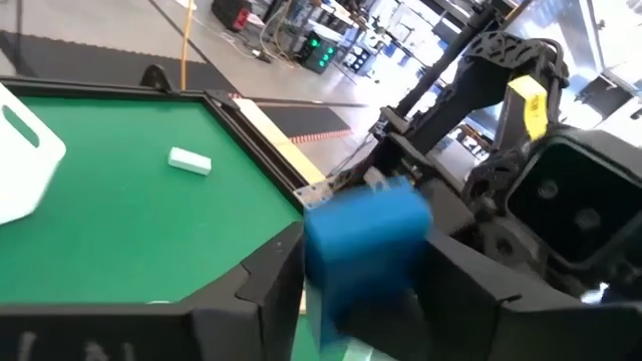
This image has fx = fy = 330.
the blue block at (366, 244) camera distance = 3.3 in
